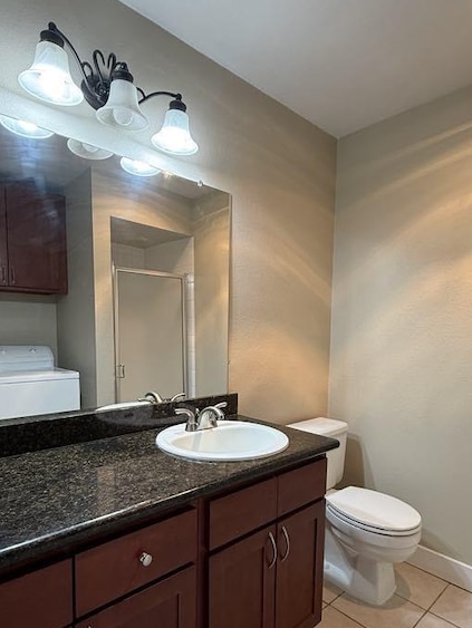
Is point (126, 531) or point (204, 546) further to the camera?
point (204, 546)

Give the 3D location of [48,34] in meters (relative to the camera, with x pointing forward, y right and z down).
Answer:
(1.22, -0.55, -0.80)

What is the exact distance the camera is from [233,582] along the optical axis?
1.04 m

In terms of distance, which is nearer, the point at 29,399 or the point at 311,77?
the point at 29,399

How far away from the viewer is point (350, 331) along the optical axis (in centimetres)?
235

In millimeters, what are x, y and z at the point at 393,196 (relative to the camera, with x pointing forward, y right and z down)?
(2233, 855, -611)

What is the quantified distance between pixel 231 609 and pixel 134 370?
0.91 meters

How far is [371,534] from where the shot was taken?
1.56 meters

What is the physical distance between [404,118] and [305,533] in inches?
84.1

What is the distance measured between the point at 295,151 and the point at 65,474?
6.47 ft

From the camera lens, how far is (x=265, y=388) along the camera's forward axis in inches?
79.3

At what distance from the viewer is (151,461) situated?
1130 mm

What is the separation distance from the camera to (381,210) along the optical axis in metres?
2.28

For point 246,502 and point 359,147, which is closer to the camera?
point 246,502

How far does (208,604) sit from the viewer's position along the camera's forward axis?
3.19ft

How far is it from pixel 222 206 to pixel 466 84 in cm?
130

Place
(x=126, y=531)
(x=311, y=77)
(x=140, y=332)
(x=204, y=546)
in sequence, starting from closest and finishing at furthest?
(x=126, y=531) → (x=204, y=546) → (x=140, y=332) → (x=311, y=77)

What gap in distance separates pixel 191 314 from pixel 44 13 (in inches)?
44.3

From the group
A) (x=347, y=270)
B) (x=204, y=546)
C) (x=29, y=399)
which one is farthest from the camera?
(x=347, y=270)

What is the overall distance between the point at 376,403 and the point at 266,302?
89cm

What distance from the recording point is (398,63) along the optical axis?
1898 mm

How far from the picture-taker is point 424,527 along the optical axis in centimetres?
196

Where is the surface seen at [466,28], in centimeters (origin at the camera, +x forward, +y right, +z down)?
(171, 90, -109)
